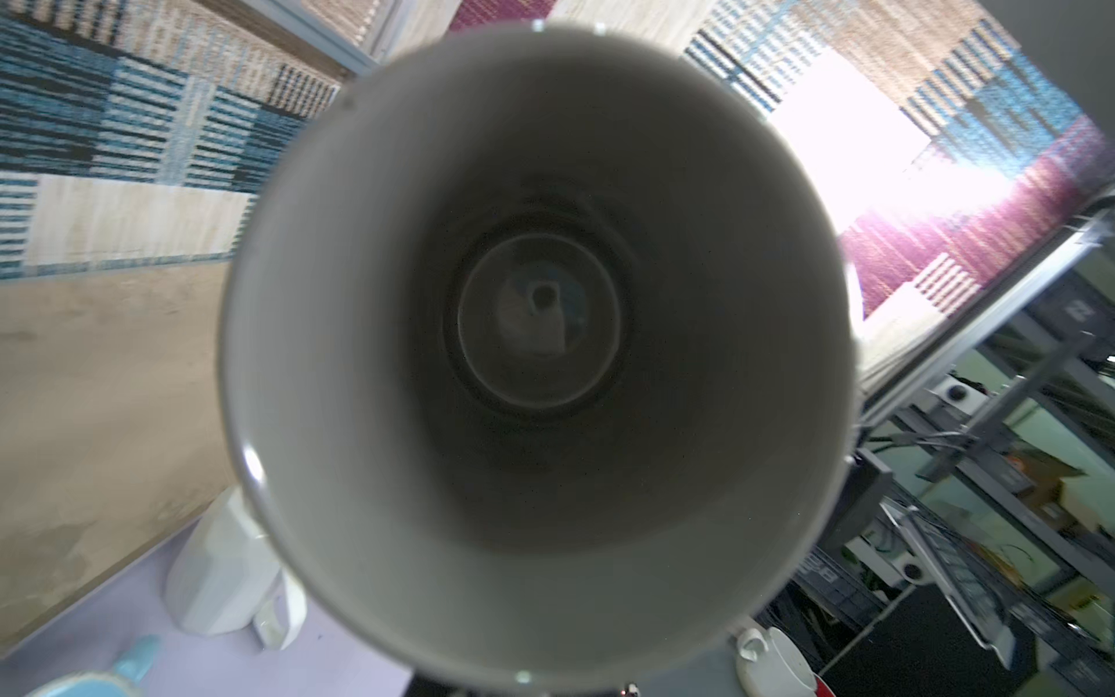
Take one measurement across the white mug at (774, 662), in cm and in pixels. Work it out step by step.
Actual span ~ 11.5 cm
Endpoints: (737, 662), (806, 662)
Span in pixels = 806 - 737 = 69 px
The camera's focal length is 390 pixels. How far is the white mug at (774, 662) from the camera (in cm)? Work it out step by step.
Depth = focal length * actual span / span in pixels = 390 * 11.5 / 69 = 65.0 cm
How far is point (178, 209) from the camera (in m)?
0.562
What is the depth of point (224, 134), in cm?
55.4
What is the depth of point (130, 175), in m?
0.482
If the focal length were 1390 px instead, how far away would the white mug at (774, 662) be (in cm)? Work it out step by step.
Depth = focal length * actual span / span in pixels = 1390 * 11.5 / 69 = 231.7 cm
